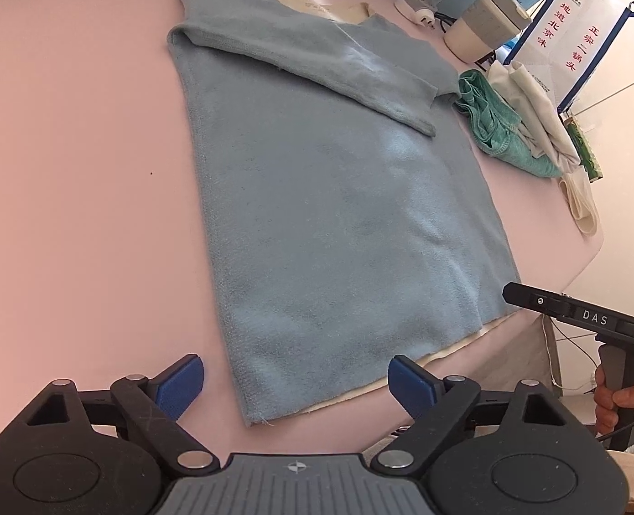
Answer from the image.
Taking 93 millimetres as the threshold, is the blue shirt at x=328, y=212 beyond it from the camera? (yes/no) Yes
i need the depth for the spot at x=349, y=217 219 millimetres
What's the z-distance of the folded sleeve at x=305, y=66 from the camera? 230 millimetres
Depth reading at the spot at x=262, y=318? 170 millimetres
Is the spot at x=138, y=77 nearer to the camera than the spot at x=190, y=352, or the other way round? The spot at x=190, y=352
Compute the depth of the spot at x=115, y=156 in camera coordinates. 158 millimetres
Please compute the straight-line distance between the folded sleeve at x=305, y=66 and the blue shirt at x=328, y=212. 120 millimetres
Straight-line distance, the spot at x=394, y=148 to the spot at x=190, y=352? 216 millimetres
